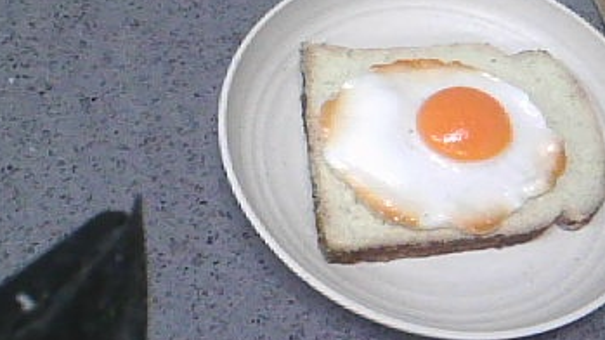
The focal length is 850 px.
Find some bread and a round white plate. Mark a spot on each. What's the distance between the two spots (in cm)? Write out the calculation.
Bread: pixel (354, 235), depth ≈ 34.0 cm
Round white plate: pixel (531, 287), depth ≈ 35.0 cm
Difference in the image plane ≈ 7.6 cm
Depth difference = 35.0 - 34.0 = 1.0 cm
Straight-line distance = sqrt(difference in the image plane^2 + depth difference^2) = sqrt(7.6^2 + 1.0^2) = 7.7 cm
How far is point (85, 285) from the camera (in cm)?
8.6
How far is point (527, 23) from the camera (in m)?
0.43
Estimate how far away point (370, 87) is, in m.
0.38
